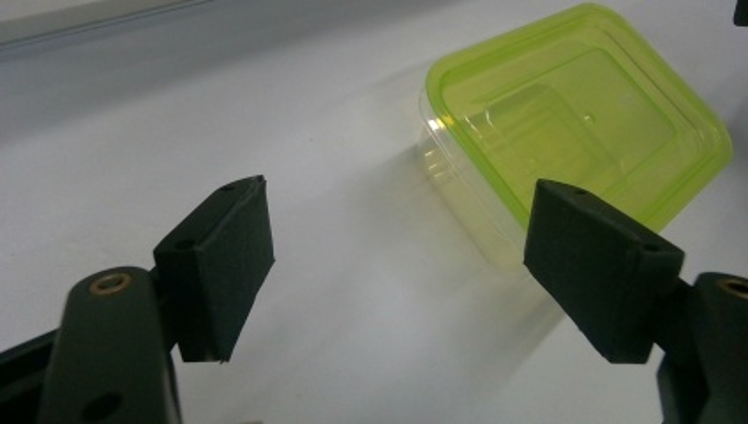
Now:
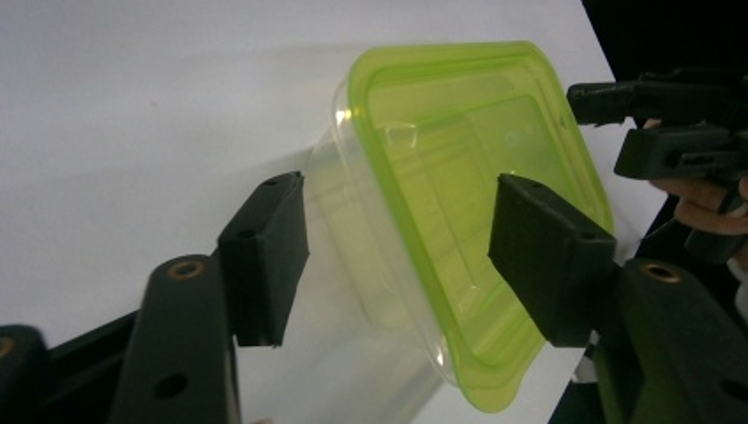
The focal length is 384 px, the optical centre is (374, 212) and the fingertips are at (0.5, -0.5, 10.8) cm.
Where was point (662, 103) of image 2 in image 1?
out of view
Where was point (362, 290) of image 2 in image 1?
[478, 240]
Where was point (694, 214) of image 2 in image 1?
out of view
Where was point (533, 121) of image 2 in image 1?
[611, 71]
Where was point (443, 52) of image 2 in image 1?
[501, 41]
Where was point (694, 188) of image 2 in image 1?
out of view
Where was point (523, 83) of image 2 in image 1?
[593, 39]
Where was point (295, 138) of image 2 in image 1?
[404, 139]
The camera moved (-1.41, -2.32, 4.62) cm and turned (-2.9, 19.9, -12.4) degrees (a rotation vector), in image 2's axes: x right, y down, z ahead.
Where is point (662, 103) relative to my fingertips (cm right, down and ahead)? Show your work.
In image 1: out of view, so can't triangulate
Depth ≈ 21.8 cm
Right of the camera ≈ 16.6 cm
Down from the camera ≈ -6.3 cm
From the fingertips = (right, down, depth) - fingertips = (16.6, -6.3, 21.8) - (0.5, -0.5, 10.8) = (16.1, -5.8, 11.0) cm
Between the fingers? no
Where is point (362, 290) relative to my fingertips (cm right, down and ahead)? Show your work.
In image 1: (478, 240)
Lens distortion: small
With the camera's turn undone = (478, 240) rotated by (2.9, -19.9, 12.4) degrees = (337, 227)
Disparity in y = 227 - 290 = -63 px
Pixels from centre = 227 - 212 = 15 px
Depth = (focal length * move down - pixels from centre * move ahead) / disparity = (384 * (-2.32) - 15 * 4.62) / (-63) = (-890.88 - 69.3) / (-63) = -960.18 / (-63) = 15.2 cm
Right of the camera = (x - centre x) * depth / focal length = (362 - 374) * 15.2 / 384 = -0.5 cm
Down from the camera = (y - centre y) * depth / focal length = (290 - 212) * 15.2 / 384 = 3.1 cm
From the fingertips = (right, down, depth) - fingertips = (-0.5, 3.1, 15.2) - (0.5, -0.5, 10.8) = (-1.0, 3.6, 4.4) cm
Between the fingers? no
